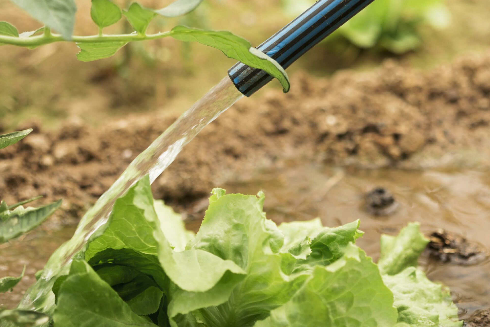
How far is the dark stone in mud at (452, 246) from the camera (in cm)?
229.3
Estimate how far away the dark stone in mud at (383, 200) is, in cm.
263.1
